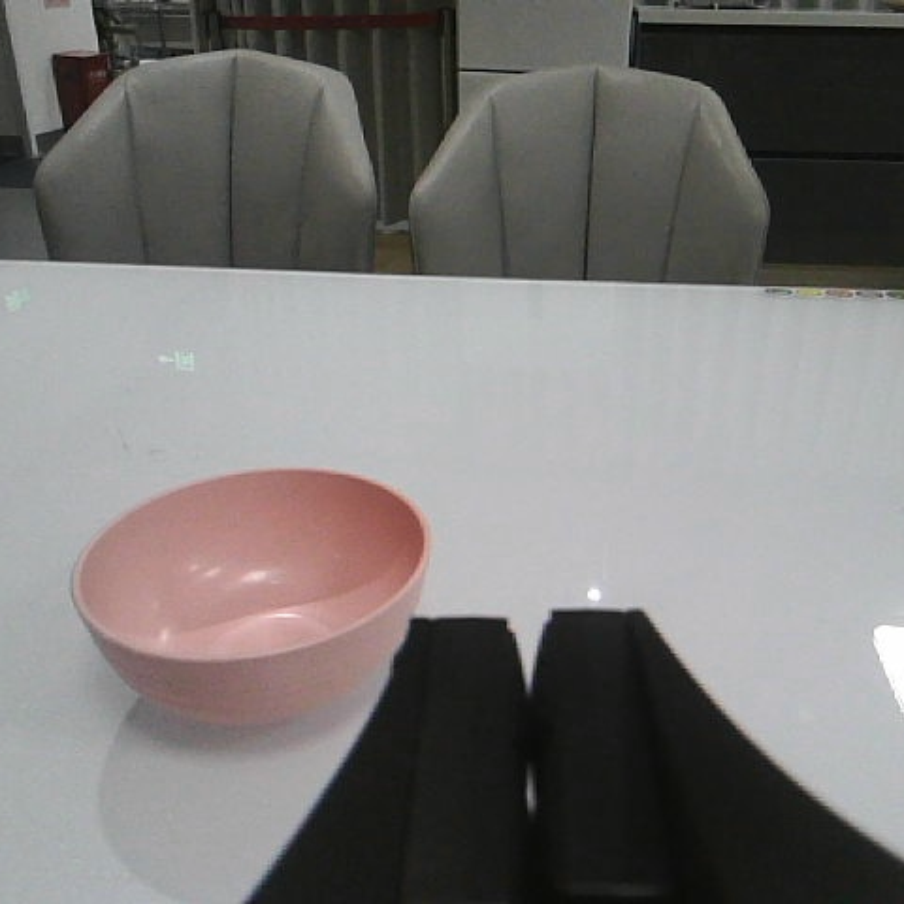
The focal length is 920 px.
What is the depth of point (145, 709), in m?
0.366
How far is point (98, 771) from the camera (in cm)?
33.8
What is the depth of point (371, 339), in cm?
74.7
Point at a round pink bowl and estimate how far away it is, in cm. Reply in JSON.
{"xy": [251, 594], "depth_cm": 41.3}
